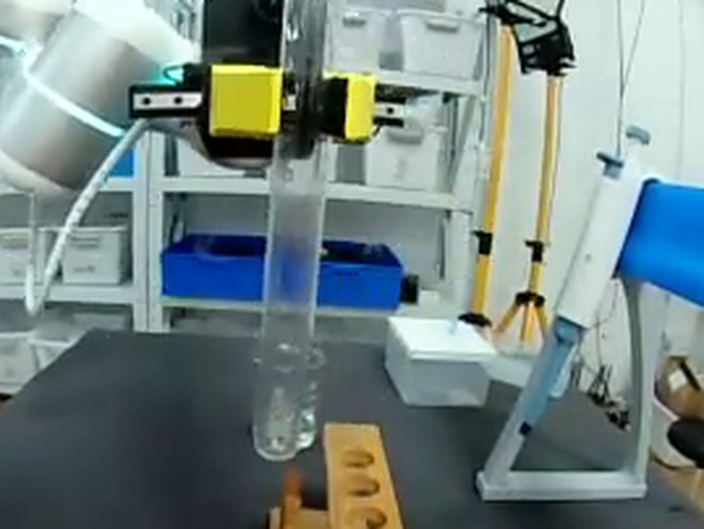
From the lens, the spot at <168, 438> is about 47 cm away.
Ranking the spot at <181, 420> and the spot at <113, 252> by depth, the farther comes out as the spot at <113, 252>.
The range from the camera to the spot at <605, 98> is 244 cm.
